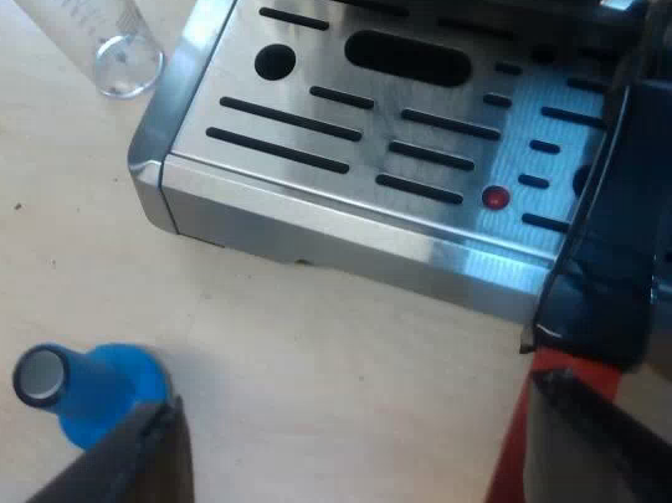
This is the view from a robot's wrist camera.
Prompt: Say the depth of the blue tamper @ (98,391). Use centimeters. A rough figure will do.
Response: about 31 cm

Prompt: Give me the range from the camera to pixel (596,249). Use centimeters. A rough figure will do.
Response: about 18 cm

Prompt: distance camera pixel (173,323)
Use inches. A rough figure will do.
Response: about 14 in

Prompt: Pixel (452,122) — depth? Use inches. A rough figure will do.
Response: about 12 in

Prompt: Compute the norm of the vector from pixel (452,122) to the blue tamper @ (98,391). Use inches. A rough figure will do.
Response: about 7 in

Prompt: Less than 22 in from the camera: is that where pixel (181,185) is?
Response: yes

